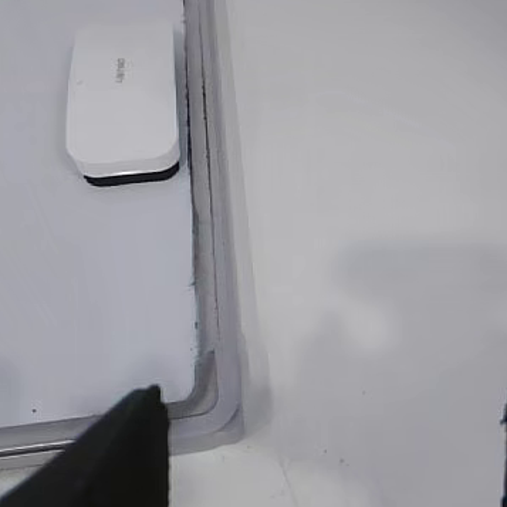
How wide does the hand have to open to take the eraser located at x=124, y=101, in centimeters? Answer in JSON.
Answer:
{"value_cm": 6.4}
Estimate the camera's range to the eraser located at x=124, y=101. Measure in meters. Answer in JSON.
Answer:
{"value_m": 0.402}
